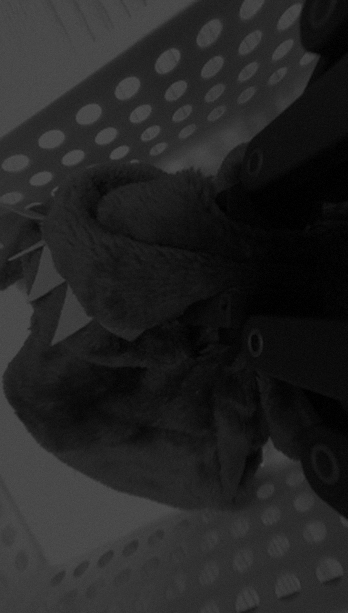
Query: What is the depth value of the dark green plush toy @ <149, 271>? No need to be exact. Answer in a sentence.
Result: The estimated depth of the dark green plush toy @ <149, 271> from the camera is 8 cm.
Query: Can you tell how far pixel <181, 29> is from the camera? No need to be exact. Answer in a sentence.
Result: The scene depth at pixel <181, 29> is 9 cm.
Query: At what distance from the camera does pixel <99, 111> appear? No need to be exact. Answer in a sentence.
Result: Looking through the camera, pixel <99, 111> is about 11 cm away.
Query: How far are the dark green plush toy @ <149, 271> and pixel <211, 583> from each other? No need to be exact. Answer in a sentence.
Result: The segment joining the dark green plush toy @ <149, 271> and pixel <211, 583> has a length of 12 cm.
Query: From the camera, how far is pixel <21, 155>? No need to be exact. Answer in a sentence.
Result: From the viewpoint of this photo, pixel <21, 155> is 11 cm away.
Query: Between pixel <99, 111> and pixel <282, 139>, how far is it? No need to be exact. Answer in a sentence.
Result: The Euclidean distance from pixel <282, 139> to pixel <99, 111> measures 7 cm.
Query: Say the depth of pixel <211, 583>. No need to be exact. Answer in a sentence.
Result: Looking through the camera, pixel <211, 583> is about 12 cm away.
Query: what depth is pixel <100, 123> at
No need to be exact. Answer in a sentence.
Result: The z-distance from the camera to pixel <100, 123> is 11 cm.
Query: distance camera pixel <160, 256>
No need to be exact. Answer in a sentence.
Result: The camera sees pixel <160, 256> at a depth of 8 cm.
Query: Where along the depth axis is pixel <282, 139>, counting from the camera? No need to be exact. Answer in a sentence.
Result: Seen from the camera, pixel <282, 139> lies at a depth of 6 cm.
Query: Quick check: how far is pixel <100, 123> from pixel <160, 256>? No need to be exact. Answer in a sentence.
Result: The real-world distance between pixel <100, 123> and pixel <160, 256> is approximately 6 cm.
